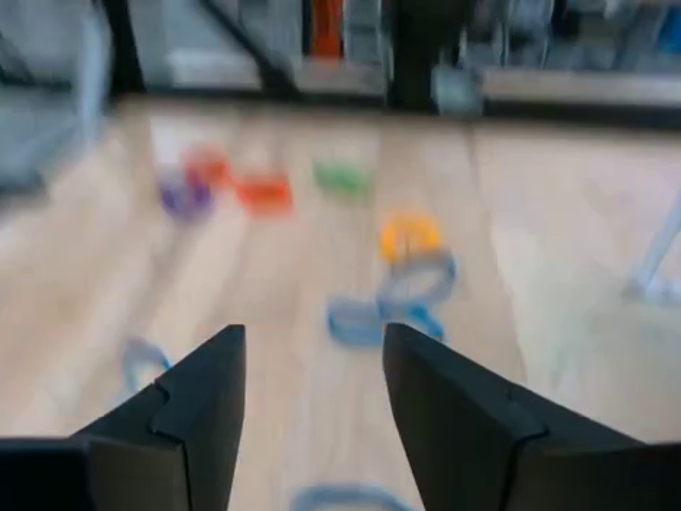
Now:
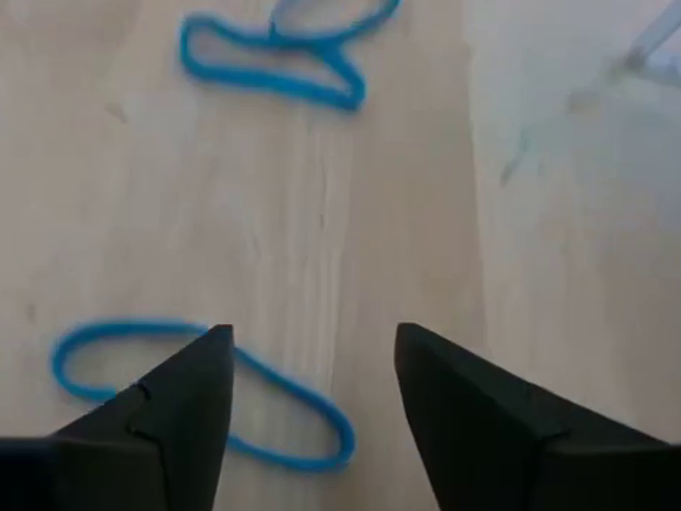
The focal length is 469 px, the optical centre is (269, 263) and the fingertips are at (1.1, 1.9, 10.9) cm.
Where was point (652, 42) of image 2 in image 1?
[642, 276]
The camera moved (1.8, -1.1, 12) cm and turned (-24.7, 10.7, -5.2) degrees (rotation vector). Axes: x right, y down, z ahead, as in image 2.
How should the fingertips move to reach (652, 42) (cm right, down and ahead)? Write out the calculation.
Same point in image 1: (642, 276)
Lens distortion: small
Without the rotation = (642, 276) rotated by (24.7, -10.7, 5.2) degrees = (541, 104)
Parallax in x = 541 − 652 = -111 px
Pixels from centre = 541 − 269 = 272 px
Depth = (focal length × move right − pixels from centre × move ahead) ÷ parallax = (469 × 1.8 − 272 × 12) ÷ (-111) = (844.2 − 3264) ÷ (-111) = -2419.8 ÷ (-111) = 21.8 cm
Right of the camera ≈ 18.0 cm
Down from the camera ≈ -10.4 cm
From the fingertips = (right, down, depth) − fingertips = (18.0, -10.4, 21.8) − (1.1, 1.9, 10.9) = (16.9, -12.3, 10.9) cm
Is that point where the fingertips would close? no
